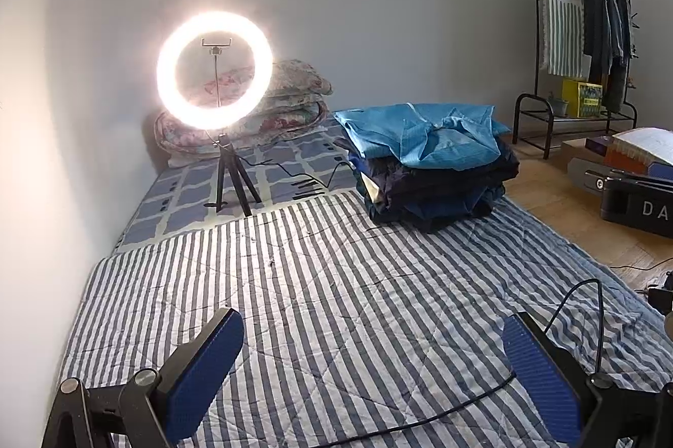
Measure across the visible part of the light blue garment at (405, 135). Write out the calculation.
Actual size ≈ 28.0 cm
Endpoints: (348, 135), (495, 137)
Apparent size = √((495 − 348)² + (137 − 135)²) = 147 px
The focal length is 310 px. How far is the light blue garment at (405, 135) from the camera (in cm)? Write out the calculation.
Distance = focal length × actual size / apparent size = 310 × 28.0 / 147 = 59.0 cm
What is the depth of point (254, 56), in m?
0.562
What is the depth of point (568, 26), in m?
1.498
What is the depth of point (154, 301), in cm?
44.8
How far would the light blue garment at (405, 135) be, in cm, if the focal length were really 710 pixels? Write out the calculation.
Distance = focal length × actual size / apparent size = 710 × 28.0 / 147 = 135.2 cm
